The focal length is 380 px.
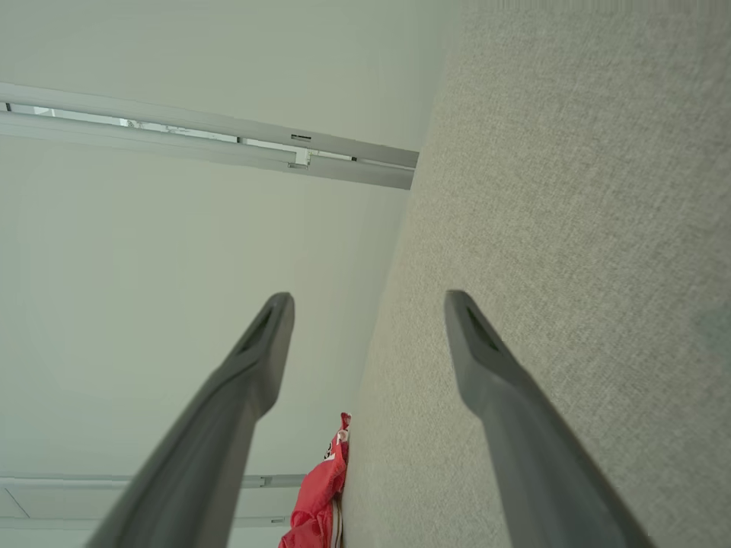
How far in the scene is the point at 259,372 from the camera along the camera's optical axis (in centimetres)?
8.3

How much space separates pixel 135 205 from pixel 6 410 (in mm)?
688

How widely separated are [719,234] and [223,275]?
0.78m

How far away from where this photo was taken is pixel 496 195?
0.24 metres

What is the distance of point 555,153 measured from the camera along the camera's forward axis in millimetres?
190

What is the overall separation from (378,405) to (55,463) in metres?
1.10

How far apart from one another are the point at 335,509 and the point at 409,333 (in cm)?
41.8

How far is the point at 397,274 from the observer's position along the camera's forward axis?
1.391 feet

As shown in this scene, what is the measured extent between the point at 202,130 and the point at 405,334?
1.745ft

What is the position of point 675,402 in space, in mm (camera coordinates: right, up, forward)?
(105, -44, 127)

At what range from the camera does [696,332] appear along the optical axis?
0.401ft

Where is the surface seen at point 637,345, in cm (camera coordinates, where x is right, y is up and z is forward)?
(10.2, -2.7, 14.1)

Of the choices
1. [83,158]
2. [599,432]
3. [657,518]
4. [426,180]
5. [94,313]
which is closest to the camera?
[657,518]

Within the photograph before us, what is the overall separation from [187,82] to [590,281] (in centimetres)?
67.0

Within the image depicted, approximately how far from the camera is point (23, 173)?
625 mm

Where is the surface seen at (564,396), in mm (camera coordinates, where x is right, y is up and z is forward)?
(90, -55, 171)

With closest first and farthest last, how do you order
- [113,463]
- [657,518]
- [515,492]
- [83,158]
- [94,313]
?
[515,492] → [657,518] → [83,158] → [94,313] → [113,463]

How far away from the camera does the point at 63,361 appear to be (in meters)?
0.83

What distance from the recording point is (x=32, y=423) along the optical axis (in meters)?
0.91

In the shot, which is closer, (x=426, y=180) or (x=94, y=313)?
(x=426, y=180)

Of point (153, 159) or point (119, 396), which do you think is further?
point (119, 396)

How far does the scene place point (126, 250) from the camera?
28.52 inches

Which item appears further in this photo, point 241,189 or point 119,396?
point 119,396
